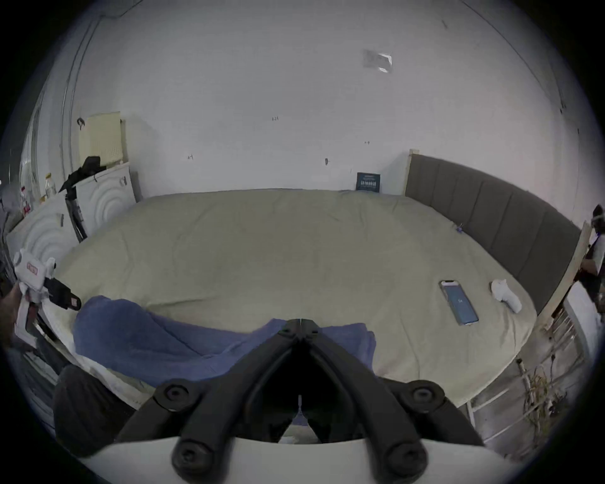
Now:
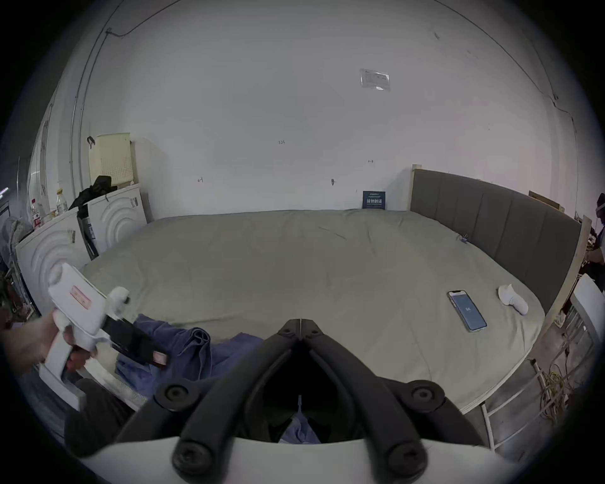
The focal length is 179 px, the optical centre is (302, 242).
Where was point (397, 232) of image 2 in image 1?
[391, 216]
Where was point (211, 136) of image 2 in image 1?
[203, 113]
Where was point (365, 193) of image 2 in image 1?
[359, 174]
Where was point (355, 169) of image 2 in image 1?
[351, 150]
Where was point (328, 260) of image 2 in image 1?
[318, 241]
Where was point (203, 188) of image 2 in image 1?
[194, 166]
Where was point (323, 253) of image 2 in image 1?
[313, 234]
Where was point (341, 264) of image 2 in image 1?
[331, 246]
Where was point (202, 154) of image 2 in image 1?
[193, 131]
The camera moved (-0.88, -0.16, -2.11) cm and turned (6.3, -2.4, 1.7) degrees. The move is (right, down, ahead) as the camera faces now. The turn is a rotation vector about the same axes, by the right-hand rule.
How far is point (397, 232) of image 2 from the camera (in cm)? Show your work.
In image 1: (391, 216)
Lens distortion: too large to triangulate
Estimated depth ≈ 73.5 cm
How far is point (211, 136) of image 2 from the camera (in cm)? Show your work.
In image 1: (203, 113)
Lens distortion: too large to triangulate
Estimated depth ≈ 103.1 cm
